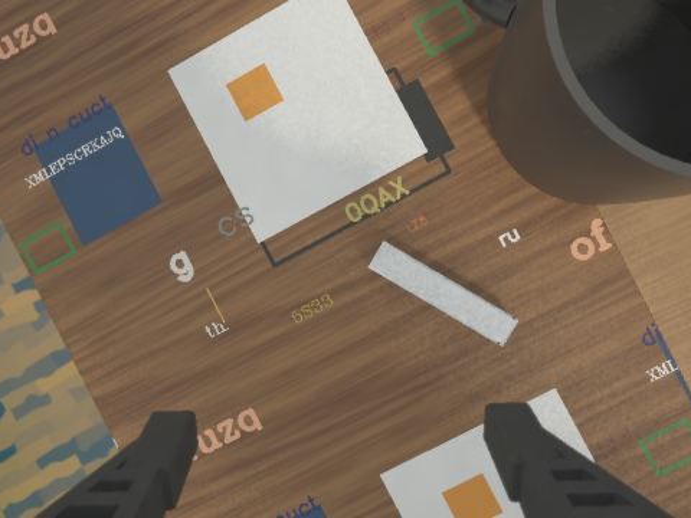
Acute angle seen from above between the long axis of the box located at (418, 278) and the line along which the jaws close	32°
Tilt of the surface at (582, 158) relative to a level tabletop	89°
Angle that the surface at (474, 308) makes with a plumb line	90°
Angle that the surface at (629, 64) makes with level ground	0°
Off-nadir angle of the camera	4°
